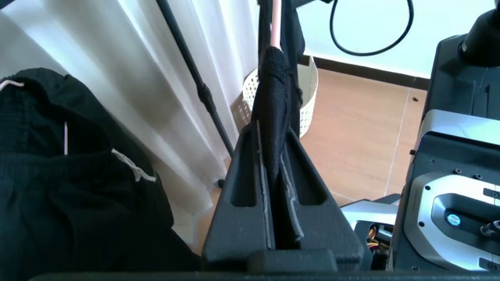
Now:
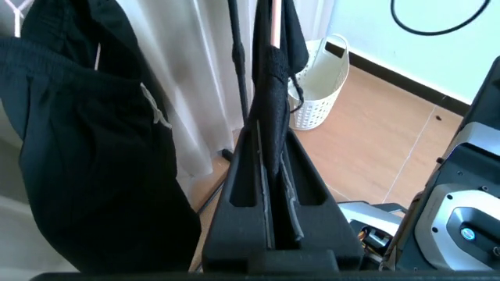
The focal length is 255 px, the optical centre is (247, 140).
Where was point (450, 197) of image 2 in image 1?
[428, 188]
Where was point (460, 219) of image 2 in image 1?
[442, 207]
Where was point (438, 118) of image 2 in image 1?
[415, 99]
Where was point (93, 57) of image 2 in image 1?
[61, 137]
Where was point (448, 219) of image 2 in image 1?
[431, 210]
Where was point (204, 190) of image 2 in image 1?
[207, 223]
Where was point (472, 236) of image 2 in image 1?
[458, 221]
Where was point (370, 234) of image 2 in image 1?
[380, 230]
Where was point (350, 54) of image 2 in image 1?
[315, 59]
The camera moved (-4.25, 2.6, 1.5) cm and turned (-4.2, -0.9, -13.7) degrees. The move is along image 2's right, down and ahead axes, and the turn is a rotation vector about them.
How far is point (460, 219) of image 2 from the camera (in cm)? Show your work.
Match in image 1: (442, 207)
Lens distortion: small
With the camera's turn undone = (442, 207) rotated by (4.2, 0.9, 13.7) degrees = (425, 232)
Disparity in x = 425 − 460 = -35 px
Pixels from centre = 425 − 247 = 178 px
Depth = (focal length × move right − pixels from centre × move ahead) ÷ disparity = (255 × (-4.25) − 178 × 1.5) ÷ (-35) = (-1083.75 − 267) ÷ (-35) = -1350.75 ÷ (-35) = 38.6 cm
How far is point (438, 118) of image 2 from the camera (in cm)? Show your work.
Match in image 1: (415, 99)
Lens distortion: small
With the camera's turn undone = (415, 99) rotated by (4.2, 0.9, 13.7) degrees = (430, 122)
Disparity in x = 430 − 438 = -8 px, too small to triangulate
Estimated depth ≈ 148.2 cm
